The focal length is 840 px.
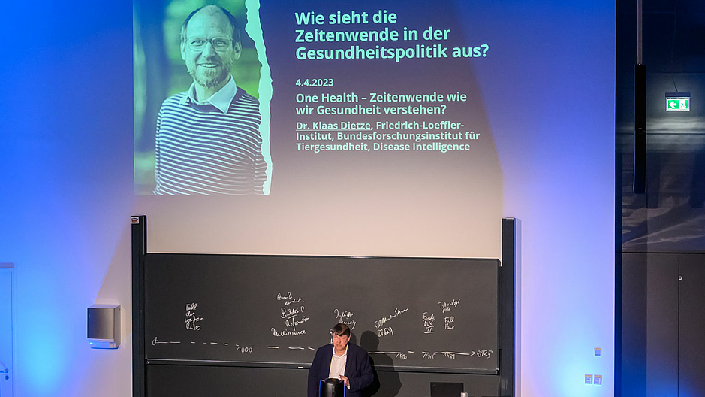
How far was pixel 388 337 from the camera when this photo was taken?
25.0 feet

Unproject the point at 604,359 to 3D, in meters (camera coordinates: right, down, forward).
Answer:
(2.25, 1.43, 7.56)

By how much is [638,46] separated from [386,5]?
7.39 ft

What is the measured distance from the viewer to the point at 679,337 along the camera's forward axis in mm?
7894

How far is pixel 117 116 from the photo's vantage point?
8.03 metres

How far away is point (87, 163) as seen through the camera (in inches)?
318

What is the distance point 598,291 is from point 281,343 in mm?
2898

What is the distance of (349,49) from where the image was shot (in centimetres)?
778

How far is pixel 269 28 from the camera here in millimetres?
7879

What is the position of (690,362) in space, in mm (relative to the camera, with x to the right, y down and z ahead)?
(3140, 1526, 7878)

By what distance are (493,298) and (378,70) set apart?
2307 mm

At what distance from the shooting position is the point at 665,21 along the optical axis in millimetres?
7852

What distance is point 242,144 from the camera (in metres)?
7.92

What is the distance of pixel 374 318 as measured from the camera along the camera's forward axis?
7.64 m

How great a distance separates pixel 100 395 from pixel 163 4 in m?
3.79

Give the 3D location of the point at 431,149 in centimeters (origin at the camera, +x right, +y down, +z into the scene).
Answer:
(71, -45, 768)

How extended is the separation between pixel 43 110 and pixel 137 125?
94 cm

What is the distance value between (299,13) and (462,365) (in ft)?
11.6
